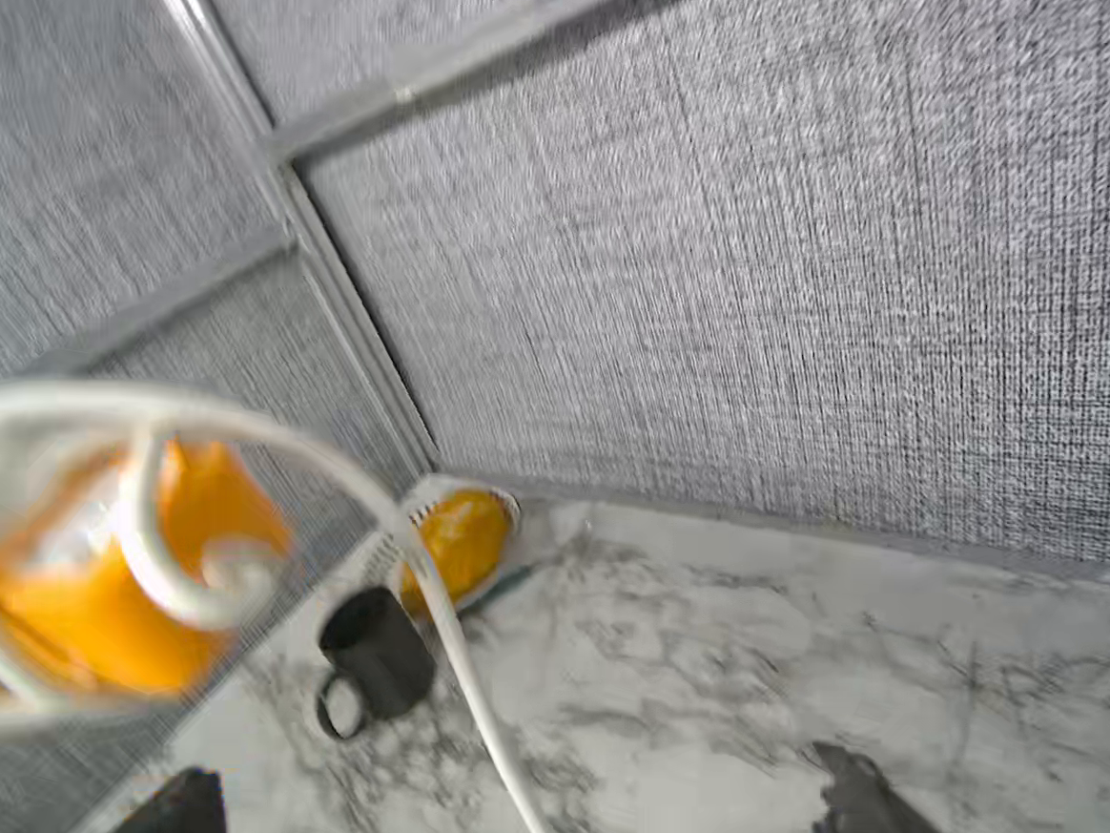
The black mug measures 3.7 inches across.
From the viewpoint of this photo, the black mug is 23.0 inches away.
